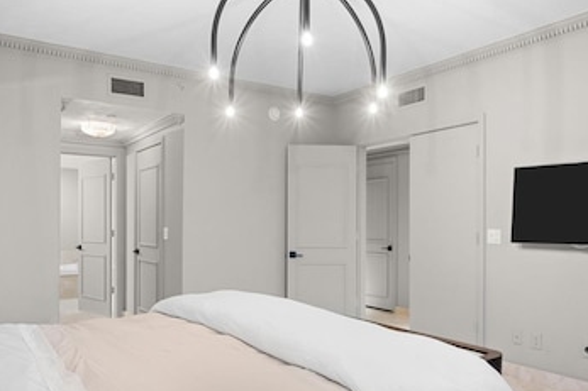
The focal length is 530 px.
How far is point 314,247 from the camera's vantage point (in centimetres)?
551

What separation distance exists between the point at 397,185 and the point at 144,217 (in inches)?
132

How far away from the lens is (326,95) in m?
5.91

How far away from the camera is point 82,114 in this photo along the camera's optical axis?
5268 millimetres

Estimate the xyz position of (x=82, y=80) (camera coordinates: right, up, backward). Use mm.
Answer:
(-1782, 962, -4553)

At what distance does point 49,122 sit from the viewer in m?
4.39

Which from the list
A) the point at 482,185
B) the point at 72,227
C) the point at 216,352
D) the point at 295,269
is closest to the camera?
the point at 216,352

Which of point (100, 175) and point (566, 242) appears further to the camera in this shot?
point (100, 175)

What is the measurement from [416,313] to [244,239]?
5.93 ft

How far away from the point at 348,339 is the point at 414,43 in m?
2.99

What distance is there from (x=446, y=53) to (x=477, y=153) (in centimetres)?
88

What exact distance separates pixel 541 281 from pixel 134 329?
291 centimetres

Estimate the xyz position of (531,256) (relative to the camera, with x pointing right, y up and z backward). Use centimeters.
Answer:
(179, -47, -394)

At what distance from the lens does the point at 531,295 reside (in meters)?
3.92

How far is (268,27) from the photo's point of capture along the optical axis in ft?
13.0

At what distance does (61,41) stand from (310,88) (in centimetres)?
241

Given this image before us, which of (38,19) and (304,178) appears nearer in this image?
(38,19)

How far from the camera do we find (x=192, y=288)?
16.4 ft

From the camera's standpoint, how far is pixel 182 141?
5.13 metres

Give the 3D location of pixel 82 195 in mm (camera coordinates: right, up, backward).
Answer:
(-2909, -13, -7361)

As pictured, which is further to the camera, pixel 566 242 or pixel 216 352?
pixel 566 242

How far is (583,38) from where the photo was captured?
12.1 feet

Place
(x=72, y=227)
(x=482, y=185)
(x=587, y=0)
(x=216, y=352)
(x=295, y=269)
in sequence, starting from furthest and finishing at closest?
(x=72, y=227) > (x=295, y=269) > (x=482, y=185) > (x=587, y=0) > (x=216, y=352)
